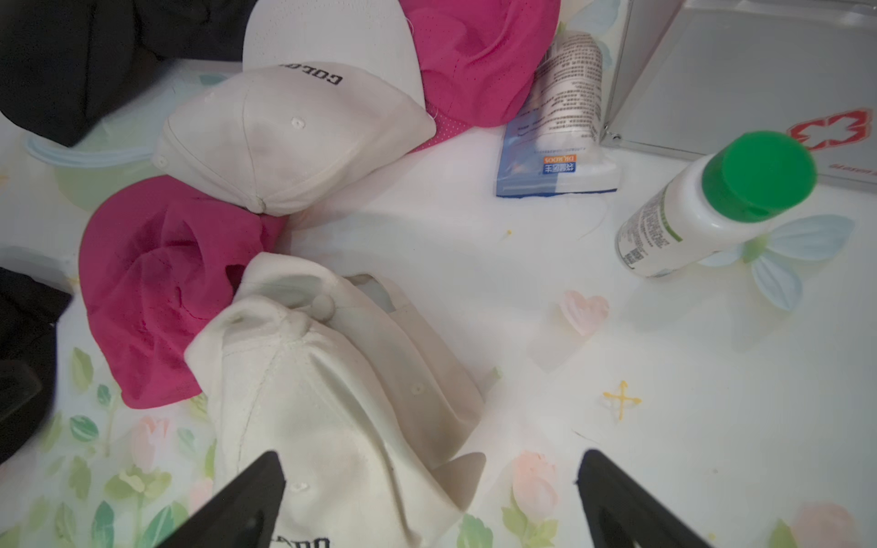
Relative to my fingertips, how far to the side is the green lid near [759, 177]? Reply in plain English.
My estimate is 15.9 cm right.
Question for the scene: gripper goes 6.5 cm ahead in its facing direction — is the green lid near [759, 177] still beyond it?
yes
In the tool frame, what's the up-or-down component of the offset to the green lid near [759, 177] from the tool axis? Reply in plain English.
Looks like 6.6 cm up.
